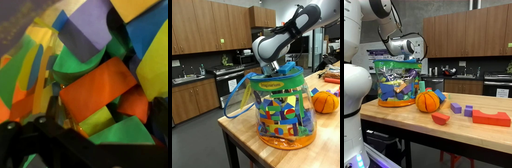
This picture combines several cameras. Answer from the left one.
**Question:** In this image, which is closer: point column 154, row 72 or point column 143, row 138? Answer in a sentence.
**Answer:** Point column 154, row 72 is nearer the lens.

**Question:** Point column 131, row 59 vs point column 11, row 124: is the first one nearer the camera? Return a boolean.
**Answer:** False

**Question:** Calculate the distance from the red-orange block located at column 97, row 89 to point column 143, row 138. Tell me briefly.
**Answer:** Looks like 6.2 centimetres.

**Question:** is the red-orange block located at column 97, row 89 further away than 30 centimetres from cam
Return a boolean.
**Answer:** False

